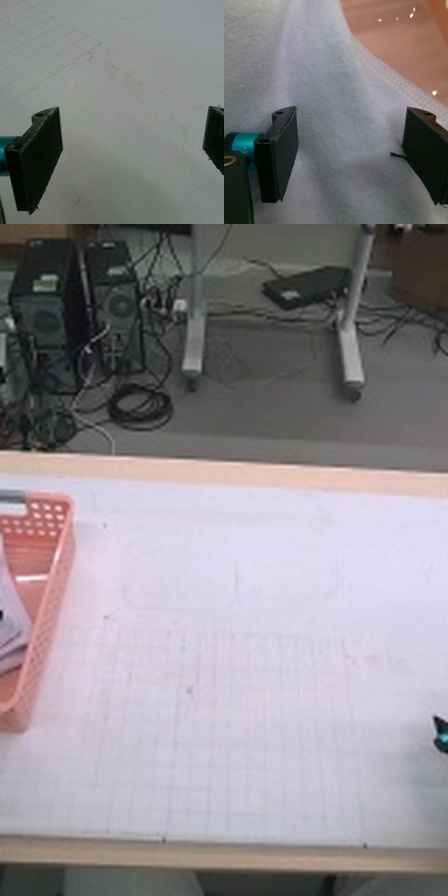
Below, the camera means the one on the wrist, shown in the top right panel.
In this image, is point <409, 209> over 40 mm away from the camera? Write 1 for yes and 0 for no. 1
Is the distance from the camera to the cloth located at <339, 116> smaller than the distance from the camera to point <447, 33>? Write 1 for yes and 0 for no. 1
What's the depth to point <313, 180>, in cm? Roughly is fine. 10 cm
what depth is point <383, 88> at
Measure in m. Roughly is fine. 0.13 m
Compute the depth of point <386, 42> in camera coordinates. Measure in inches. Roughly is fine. 6 in
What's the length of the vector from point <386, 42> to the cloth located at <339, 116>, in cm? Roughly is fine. 8 cm
